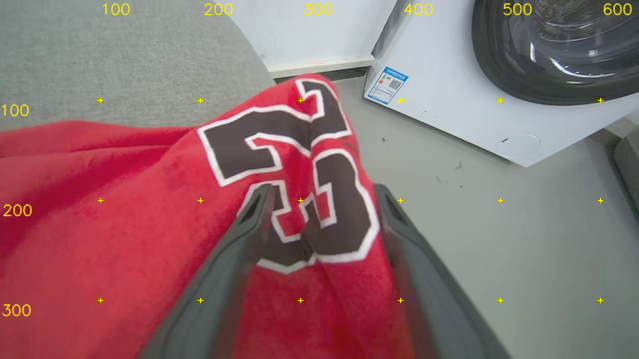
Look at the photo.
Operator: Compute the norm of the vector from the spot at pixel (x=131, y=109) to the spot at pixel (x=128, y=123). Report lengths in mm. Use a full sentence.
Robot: The spot at pixel (x=131, y=109) and the spot at pixel (x=128, y=123) sit about 11 mm from each other.
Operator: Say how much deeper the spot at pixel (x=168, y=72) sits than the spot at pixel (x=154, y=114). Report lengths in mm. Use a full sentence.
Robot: Measured from the camera, the spot at pixel (x=168, y=72) sits behind the spot at pixel (x=154, y=114) by 23 mm.
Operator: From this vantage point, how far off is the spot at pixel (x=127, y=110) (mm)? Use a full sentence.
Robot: The range from the camera to the spot at pixel (x=127, y=110) is 140 mm.
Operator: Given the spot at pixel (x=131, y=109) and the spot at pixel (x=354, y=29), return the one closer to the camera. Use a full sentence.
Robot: The nearer to the camera, of the spot at pixel (x=131, y=109) and the spot at pixel (x=354, y=29), is the spot at pixel (x=131, y=109).
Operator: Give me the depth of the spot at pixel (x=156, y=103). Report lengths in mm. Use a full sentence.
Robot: The picture puts the spot at pixel (x=156, y=103) at a depth of 151 mm.
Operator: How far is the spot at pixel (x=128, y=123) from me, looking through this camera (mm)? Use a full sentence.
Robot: By my estimate, the spot at pixel (x=128, y=123) is 137 mm from the camera.
